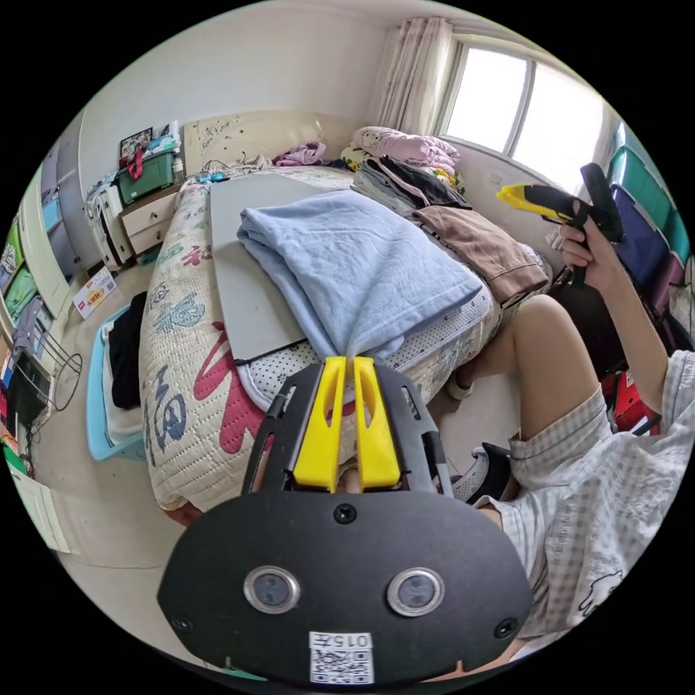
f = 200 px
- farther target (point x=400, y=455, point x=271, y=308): point x=271, y=308
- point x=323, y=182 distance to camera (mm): 948
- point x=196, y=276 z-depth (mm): 313
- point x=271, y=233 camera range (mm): 313
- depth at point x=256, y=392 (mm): 195
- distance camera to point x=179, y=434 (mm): 159
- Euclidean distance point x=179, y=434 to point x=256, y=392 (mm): 103
